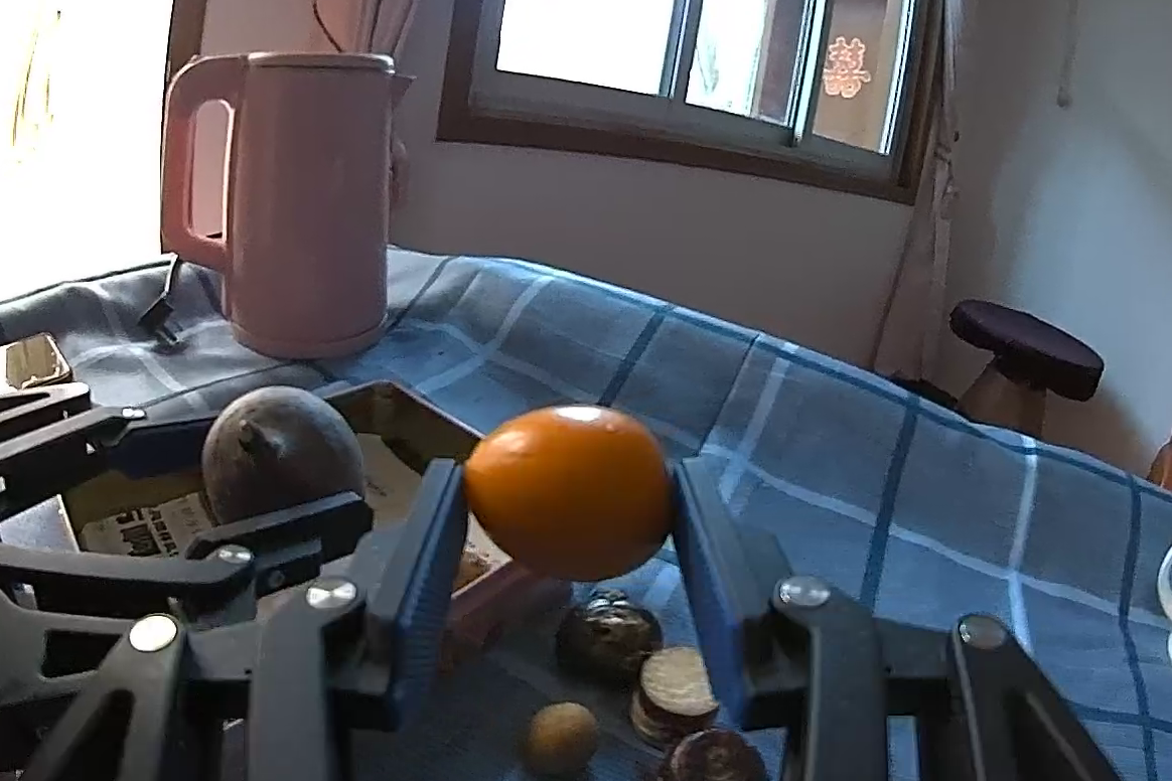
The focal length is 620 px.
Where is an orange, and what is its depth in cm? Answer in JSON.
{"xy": [568, 491], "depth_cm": 10.3}
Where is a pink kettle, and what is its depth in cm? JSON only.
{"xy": [299, 255], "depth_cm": 42.1}
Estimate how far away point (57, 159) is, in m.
0.840
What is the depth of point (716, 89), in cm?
161.9
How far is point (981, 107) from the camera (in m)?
2.031
